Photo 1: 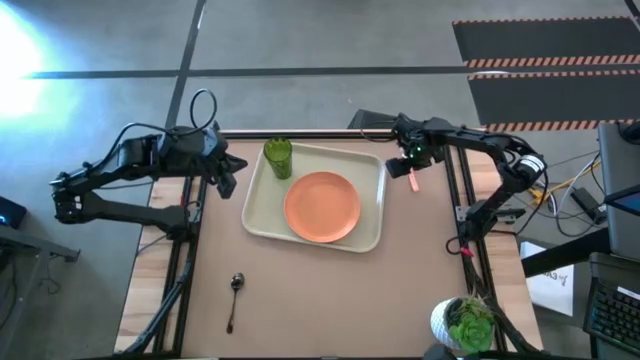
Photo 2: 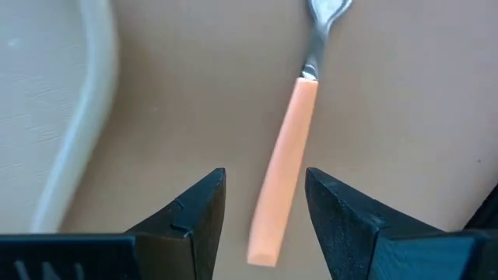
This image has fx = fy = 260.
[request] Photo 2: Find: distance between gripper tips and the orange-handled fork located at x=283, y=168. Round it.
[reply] Distance is 0.03 meters.
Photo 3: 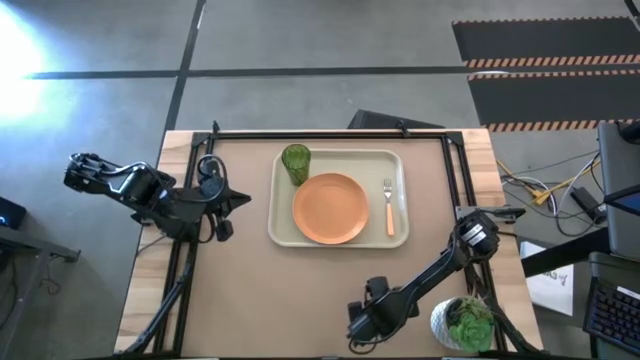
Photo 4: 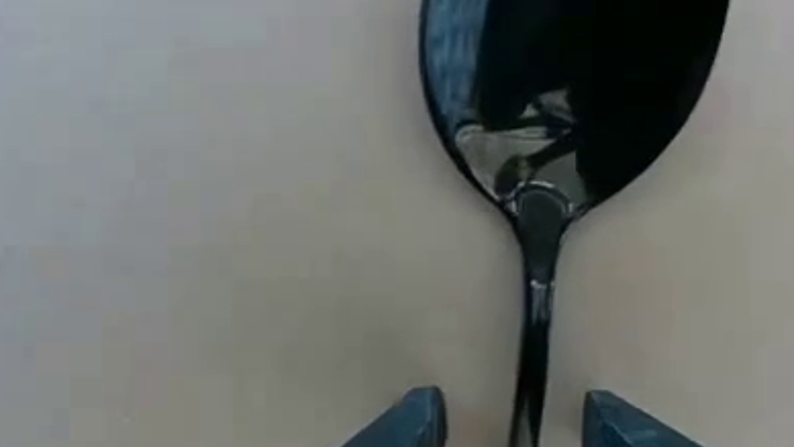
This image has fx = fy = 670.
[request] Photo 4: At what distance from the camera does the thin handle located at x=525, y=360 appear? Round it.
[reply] 0.10 meters from the camera.
